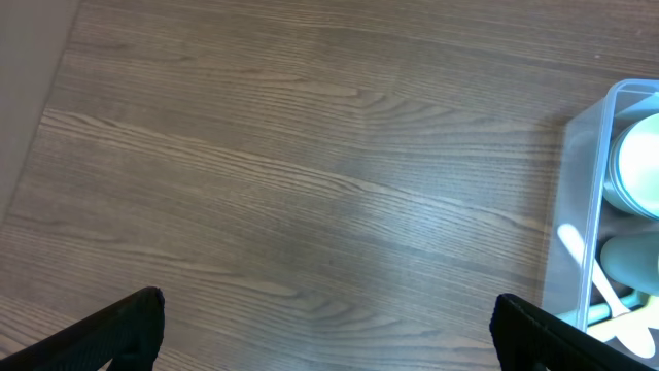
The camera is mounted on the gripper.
In gripper-forward terms, how far away is the container at (630,102) from the tips? No need to be exact.
Answer: 293 millimetres
Is the container at (630,102) on the gripper's right or left side?
Answer: Right
